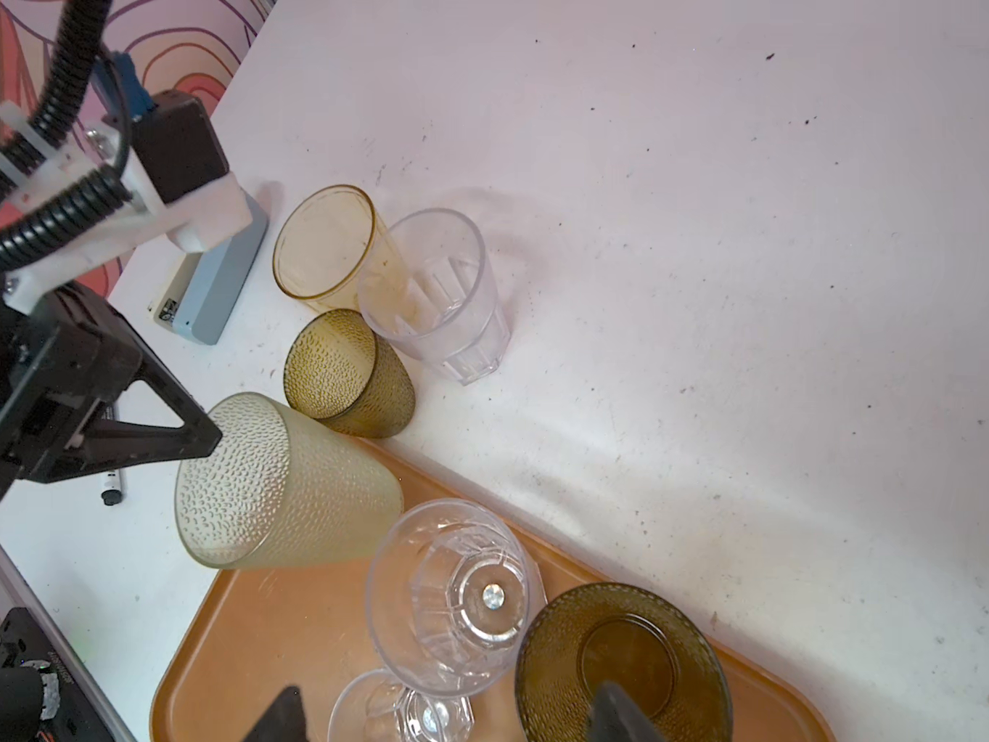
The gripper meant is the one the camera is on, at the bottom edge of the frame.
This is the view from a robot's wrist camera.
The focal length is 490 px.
From the end effector fingertips to the tray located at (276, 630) it is 305 millimetres.
